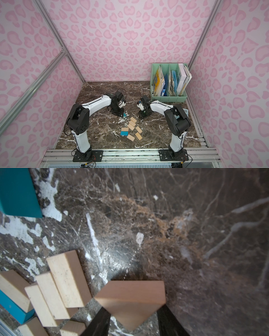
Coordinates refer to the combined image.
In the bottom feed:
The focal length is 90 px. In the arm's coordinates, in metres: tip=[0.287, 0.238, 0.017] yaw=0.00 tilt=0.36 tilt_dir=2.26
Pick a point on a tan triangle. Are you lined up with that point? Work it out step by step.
Tan triangle: pixel (131, 297)
Spot straight below the gripper: (134, 306)
Offset right in the picture ≈ 0.003 m
Offset up in the picture ≈ 0.022 m
Picture right, in the arm's axes = (cos(yaw), sin(yaw)) = (cos(0.00), sin(0.00)) = (1.000, 0.000)
Picture up, in the arm's axes = (-sin(yaw), cos(yaw)) = (0.000, 1.000)
Move = offset right × picture right + offset up × picture up = 0.003 × (1.000, 0.000) + 0.022 × (0.000, 1.000) = (0.003, 0.022) m
Goal = tip + move = (0.287, 0.238) + (0.003, 0.022) = (0.290, 0.260) m
Length of the move = √(0.003² + 0.022²) = 0.022 m
Lined up (within 0.02 m)? 0.022 ≥ 0.02, so no
